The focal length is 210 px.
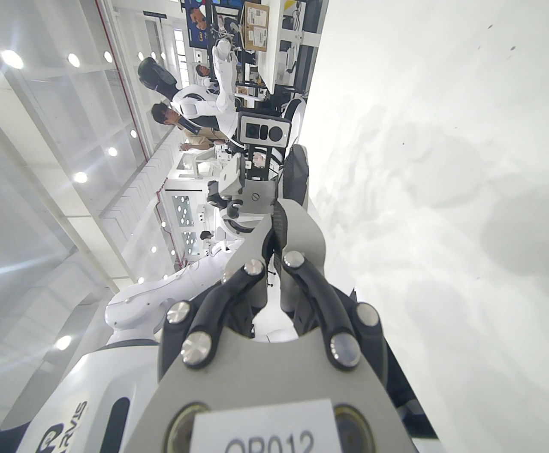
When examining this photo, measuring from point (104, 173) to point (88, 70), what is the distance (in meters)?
1.888

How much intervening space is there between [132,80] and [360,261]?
594.3 centimetres

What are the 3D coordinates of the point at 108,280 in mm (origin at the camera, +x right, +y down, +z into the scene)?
(-3889, 1476, 4348)

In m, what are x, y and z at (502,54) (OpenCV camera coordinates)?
(0.155, -0.111, 0.132)

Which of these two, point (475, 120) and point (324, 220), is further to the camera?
point (324, 220)

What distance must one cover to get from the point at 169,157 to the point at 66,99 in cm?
222.8

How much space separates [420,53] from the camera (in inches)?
7.47

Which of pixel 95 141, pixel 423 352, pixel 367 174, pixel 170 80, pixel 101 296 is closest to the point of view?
pixel 423 352

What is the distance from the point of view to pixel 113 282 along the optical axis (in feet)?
14.598

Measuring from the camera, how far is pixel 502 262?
0.134 metres

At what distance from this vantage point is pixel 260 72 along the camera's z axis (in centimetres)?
159.5

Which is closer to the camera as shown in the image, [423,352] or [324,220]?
[423,352]

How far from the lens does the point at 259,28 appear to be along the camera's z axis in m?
1.273

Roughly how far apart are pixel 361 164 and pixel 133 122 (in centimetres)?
601.6

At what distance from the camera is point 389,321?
229 millimetres

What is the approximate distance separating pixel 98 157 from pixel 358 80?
544.7cm

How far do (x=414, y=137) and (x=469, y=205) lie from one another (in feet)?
0.278

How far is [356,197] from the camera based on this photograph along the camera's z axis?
0.948ft

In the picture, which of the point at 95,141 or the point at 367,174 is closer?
the point at 367,174

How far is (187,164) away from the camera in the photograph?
539.3 centimetres

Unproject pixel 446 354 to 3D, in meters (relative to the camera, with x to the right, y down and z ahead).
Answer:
(0.149, 0.122, 0.169)

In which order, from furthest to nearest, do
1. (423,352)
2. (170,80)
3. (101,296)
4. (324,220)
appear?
1. (101,296)
2. (170,80)
3. (324,220)
4. (423,352)

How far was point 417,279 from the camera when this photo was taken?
195 mm
